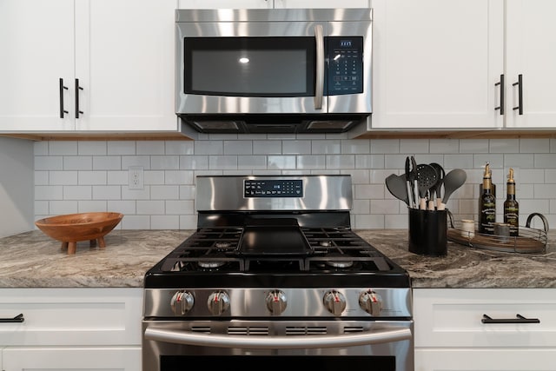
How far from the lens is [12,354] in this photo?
966 mm

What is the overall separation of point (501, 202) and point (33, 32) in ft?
7.65

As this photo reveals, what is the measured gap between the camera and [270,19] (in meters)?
1.26

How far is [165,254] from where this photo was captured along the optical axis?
1.21m

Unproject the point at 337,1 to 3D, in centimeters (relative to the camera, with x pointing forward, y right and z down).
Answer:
(131, 25, -77)

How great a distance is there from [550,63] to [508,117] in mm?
275

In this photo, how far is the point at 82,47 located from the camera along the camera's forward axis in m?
1.29

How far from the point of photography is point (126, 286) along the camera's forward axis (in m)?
0.97

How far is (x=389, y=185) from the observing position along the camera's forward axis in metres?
1.33

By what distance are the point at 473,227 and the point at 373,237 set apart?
1.36 feet

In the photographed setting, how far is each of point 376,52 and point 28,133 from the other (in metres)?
1.52

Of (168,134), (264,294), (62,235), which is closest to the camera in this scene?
(264,294)

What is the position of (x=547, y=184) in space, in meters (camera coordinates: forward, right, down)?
(1.64, 1.42, 0.00)

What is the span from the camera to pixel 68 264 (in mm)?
1069

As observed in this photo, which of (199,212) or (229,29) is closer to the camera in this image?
(229,29)

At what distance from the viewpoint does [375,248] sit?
1229mm

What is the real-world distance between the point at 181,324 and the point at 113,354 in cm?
26

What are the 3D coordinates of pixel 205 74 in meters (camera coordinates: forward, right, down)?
(1.28, -0.30, -0.45)

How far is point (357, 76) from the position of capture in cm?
127

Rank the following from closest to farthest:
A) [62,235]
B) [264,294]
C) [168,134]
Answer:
1. [264,294]
2. [62,235]
3. [168,134]

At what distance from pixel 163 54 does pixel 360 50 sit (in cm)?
81

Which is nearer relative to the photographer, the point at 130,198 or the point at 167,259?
the point at 167,259
